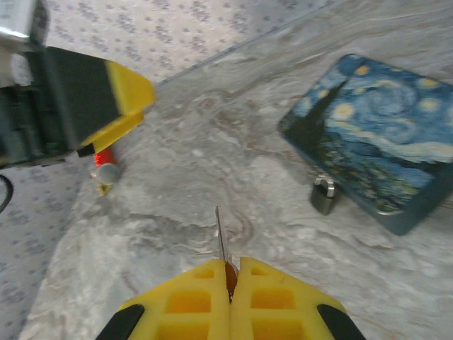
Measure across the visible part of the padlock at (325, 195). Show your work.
Real span: about 2.8 cm
Edges: (311, 191), (335, 198)
Apparent span = sqrt((335 - 311)^2 + (198 - 191)^2) = 25 px
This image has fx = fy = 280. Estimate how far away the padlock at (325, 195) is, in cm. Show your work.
Depth = focal length * real span / apparent span = 280 * 2.8 / 25 = 31.4 cm
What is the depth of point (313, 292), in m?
0.069
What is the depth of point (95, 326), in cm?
48.8
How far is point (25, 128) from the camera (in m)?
0.160
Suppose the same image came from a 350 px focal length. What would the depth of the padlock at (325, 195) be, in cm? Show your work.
Depth = focal length * real span / apparent span = 350 * 2.8 / 25 = 39.2 cm
